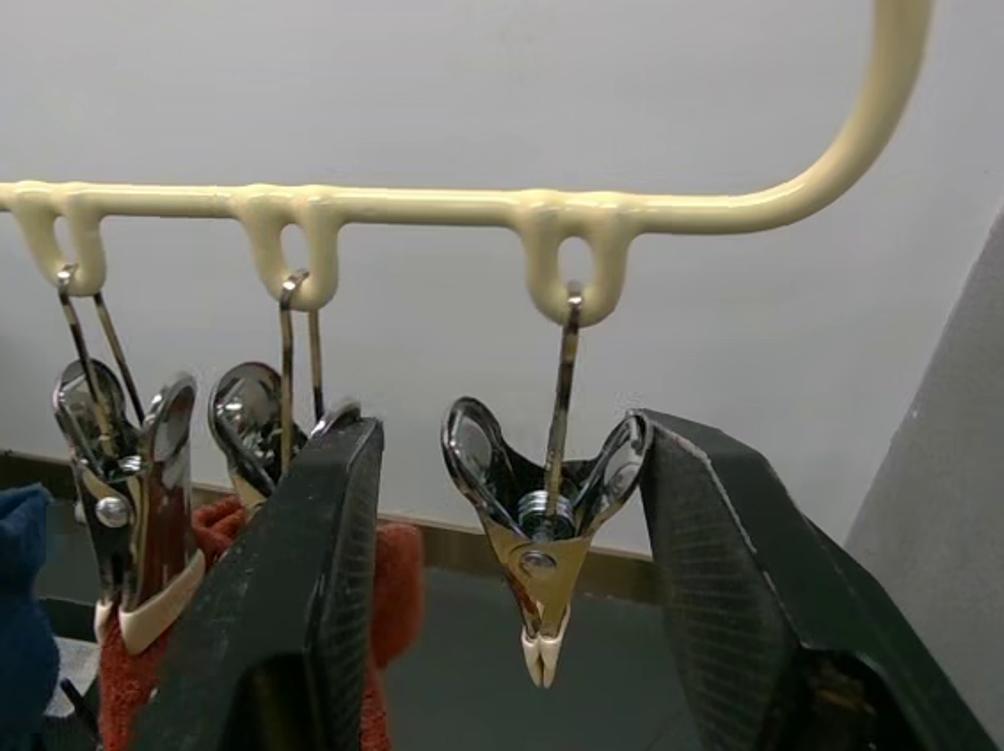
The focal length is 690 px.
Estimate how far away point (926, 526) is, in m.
0.68
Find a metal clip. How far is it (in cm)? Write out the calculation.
Location: (541, 513)
Edge pixels: (481, 520), (643, 455)
Apparent span = sqrt((643 - 481)^2 + (520 - 455)^2) = 175 px
Actual span: about 2.6 cm
Depth = focal length * actual span / apparent span = 690 * 2.6 / 175 = 10.3 cm
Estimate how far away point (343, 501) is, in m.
0.07
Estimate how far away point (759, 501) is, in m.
0.07
